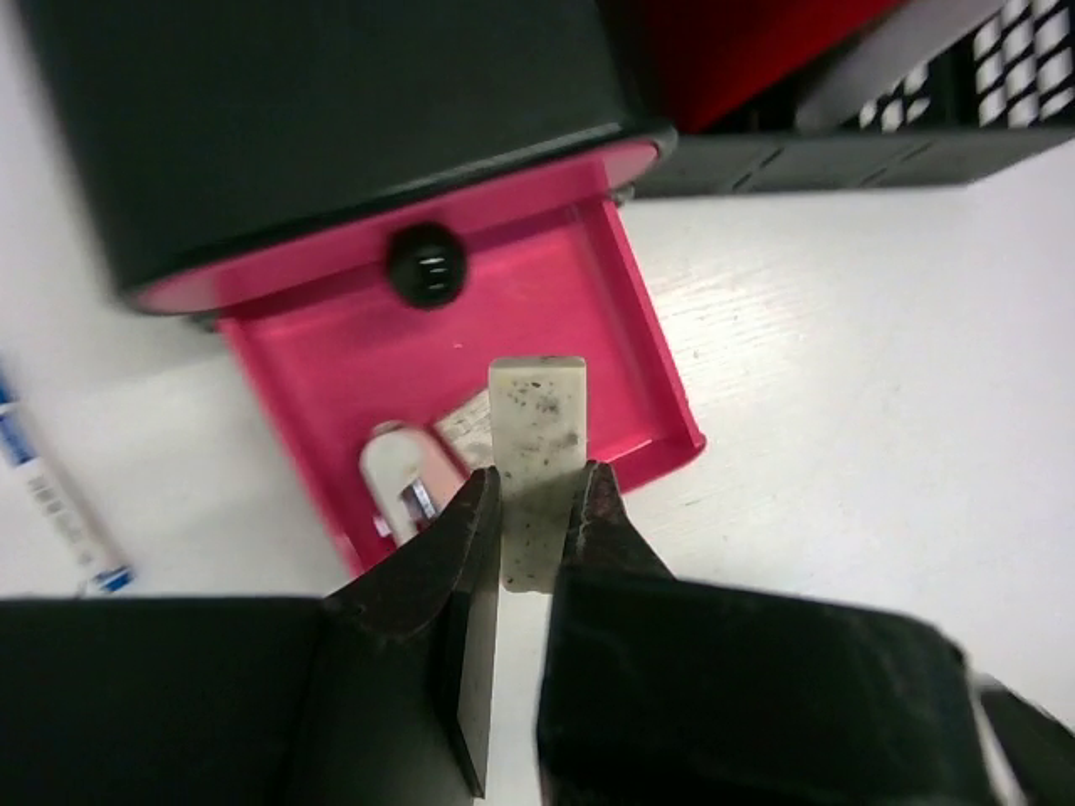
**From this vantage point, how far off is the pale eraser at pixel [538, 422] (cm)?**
Around 13.6 cm

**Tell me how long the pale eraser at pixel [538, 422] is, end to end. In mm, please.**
Around 53 mm

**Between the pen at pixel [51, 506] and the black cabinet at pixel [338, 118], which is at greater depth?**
The pen

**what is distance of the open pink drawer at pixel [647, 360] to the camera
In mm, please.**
Around 307 mm

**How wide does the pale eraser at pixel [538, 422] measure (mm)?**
Around 18 mm

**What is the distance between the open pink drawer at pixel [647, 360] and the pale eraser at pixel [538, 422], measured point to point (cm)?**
Around 18.0 cm

